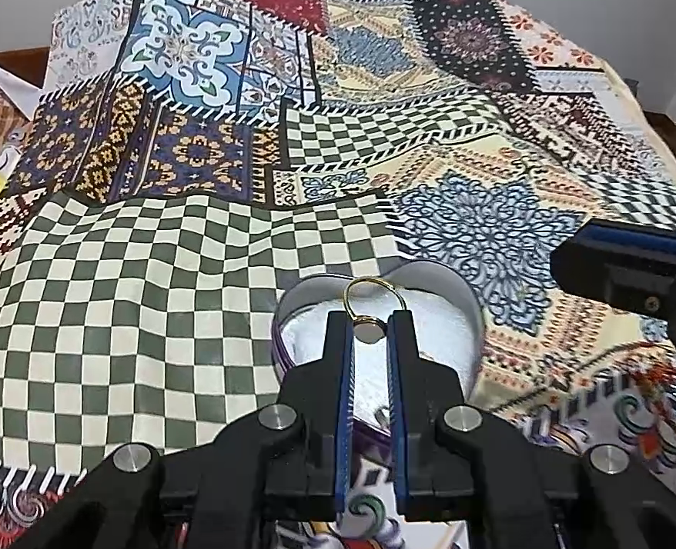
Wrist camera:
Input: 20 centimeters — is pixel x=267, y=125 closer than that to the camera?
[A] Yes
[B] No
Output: [B] No
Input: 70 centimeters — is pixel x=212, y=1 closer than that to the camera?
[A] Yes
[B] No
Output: [A] Yes
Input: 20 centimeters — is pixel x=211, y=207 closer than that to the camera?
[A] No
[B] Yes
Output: [A] No
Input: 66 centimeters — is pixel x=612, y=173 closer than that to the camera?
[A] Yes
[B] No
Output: [A] Yes
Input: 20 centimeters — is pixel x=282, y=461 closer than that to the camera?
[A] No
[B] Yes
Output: [B] Yes
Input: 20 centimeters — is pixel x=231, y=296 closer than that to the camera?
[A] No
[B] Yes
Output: [A] No
